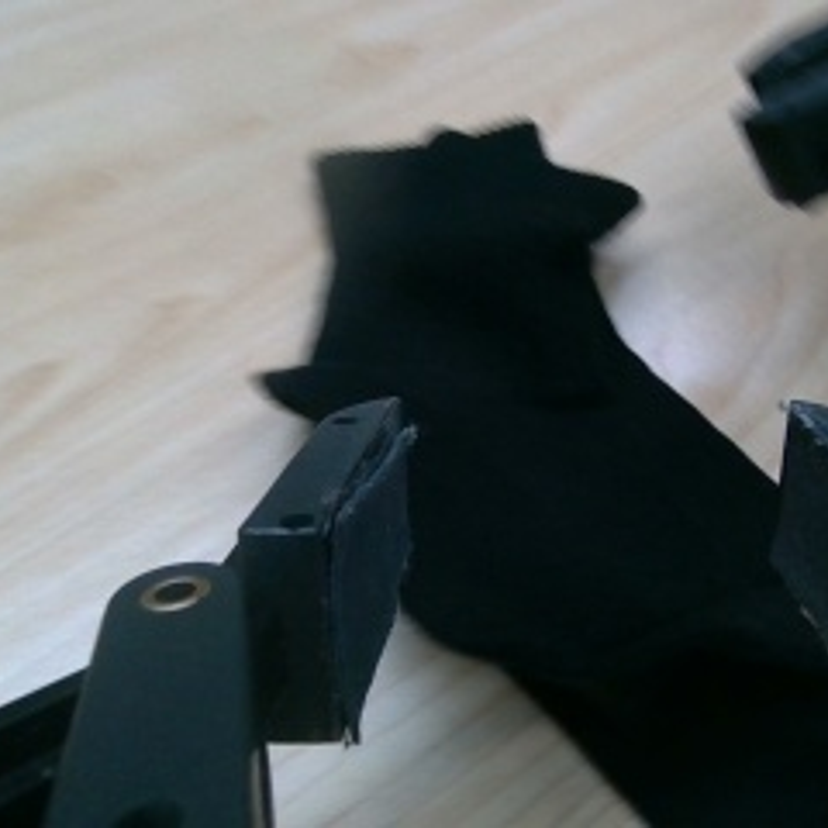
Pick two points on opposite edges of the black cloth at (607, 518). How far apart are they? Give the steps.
Actual size: about 8.8 cm
Edges: (427, 627), (729, 446)
Size in the image = sqrt((729 - 427)^2 + (627 - 446)^2) = 352 px
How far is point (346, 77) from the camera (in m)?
0.271
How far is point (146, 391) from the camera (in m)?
0.194
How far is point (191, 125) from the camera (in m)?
0.252
